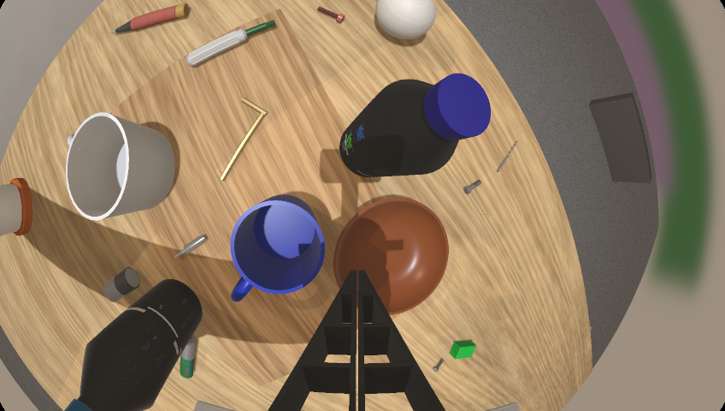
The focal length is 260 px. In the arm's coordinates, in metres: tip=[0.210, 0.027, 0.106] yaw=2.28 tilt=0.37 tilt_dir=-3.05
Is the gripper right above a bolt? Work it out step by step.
Bolt: pixel (472, 187)
Going straight down, the gripper lands at: (325, 227)
Gap right in the picture ≈ 0.174 m
Gap up in the picture ≈ 0.044 m
Picture right, in the arm's axes = (cos(yaw), sin(yaw)) = (cos(2.28), sin(2.28)) = (-0.651, 0.759)
Picture up, in the arm's axes = (-sin(yaw), cos(yaw)) = (-0.759, -0.651)
Move = gap right × picture right + gap up × picture up = 0.174 × (-0.651, 0.759) + 0.044 × (-0.759, -0.651) = (-0.147, 0.103) m
Goal = tip + move = (0.210, 0.027) + (-0.147, 0.103) = (0.063, 0.130) m
Length of the move = √((-0.147)² + 0.103²) = 0.179 m
Lined up (within 0.02 m)? 0.179 ≥ 0.02, so no
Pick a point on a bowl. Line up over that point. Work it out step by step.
Bowl: pixel (394, 252)
Going straight down, the gripper lands at: (325, 227)
Gap right in the picture ≈ 0.074 m
Gap up in the picture ≈ -0.028 m
Picture right, in the arm's axes = (cos(yaw), sin(yaw)) = (cos(2.28), sin(2.28)) = (-0.651, 0.759)
Picture up, in the arm's axes = (-sin(yaw), cos(yaw)) = (-0.759, -0.651)
Move = gap right × picture right + gap up × picture up = 0.074 × (-0.651, 0.759) + (-0.028) × (-0.759, -0.651) = (-0.027, 0.074) m
Goal = tip + move = (0.210, 0.027) + (-0.027, 0.074) = (0.183, 0.101) m
Length of the move = √((-0.027)² + 0.074²) = 0.079 m
Lined up before the move (within 0.02 m)? 0.079 ≥ 0.02, so no
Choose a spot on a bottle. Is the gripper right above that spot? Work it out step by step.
Bottle: pixel (409, 126)
Going straight down, the gripper lands at: (325, 227)
Gap right in the picture ≈ 0.028 m
Gap up in the picture ≈ 0.076 m
Picture right, in the arm's axes = (cos(yaw), sin(yaw)) = (cos(2.28), sin(2.28)) = (-0.651, 0.759)
Picture up, in the arm's axes = (-sin(yaw), cos(yaw)) = (-0.759, -0.651)
Move = gap right × picture right + gap up × picture up = 0.028 × (-0.651, 0.759) + 0.076 × (-0.759, -0.651) = (-0.076, -0.028) m
Goal = tip + move = (0.210, 0.027) + (-0.076, -0.028) = (0.134, -0.001) m
Length of the move = √((-0.076)² + (-0.028)²) = 0.081 m
Lined up (within 0.02 m)? 0.081 ≥ 0.02, so no
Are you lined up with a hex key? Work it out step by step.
Hex key: pixel (246, 137)
Going straight down, the gripper lands at: (325, 227)
Gap right in the picture ≈ -0.080 m
Gap up in the picture ≈ 0.091 m
Picture right, in the arm's axes = (cos(yaw), sin(yaw)) = (cos(2.28), sin(2.28)) = (-0.651, 0.759)
Picture up, in the arm's axes = (-sin(yaw), cos(yaw)) = (-0.759, -0.651)
Move = gap right × picture right + gap up × picture up = -0.080 × (-0.651, 0.759) + 0.091 × (-0.759, -0.651) = (-0.017, -0.120) m
Goal = tip + move = (0.210, 0.027) + (-0.017, -0.120) = (0.193, -0.093) m
Length of the move = √((-0.017)² + (-0.120)²) = 0.121 m
Lined up (within 0.02 m)? 0.121 ≥ 0.02, so no
